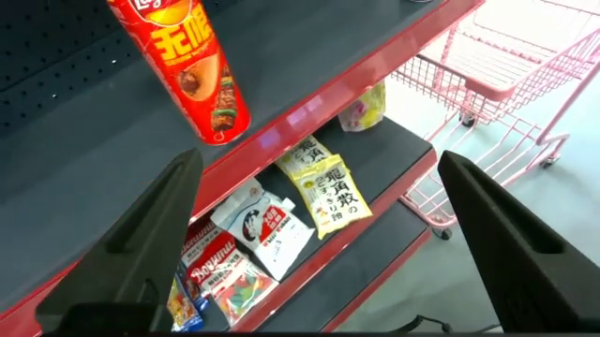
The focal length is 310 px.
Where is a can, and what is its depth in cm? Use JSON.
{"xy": [167, 26], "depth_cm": 24.3}
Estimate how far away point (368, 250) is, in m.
1.09
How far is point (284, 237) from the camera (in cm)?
70.1
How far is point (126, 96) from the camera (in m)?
0.46
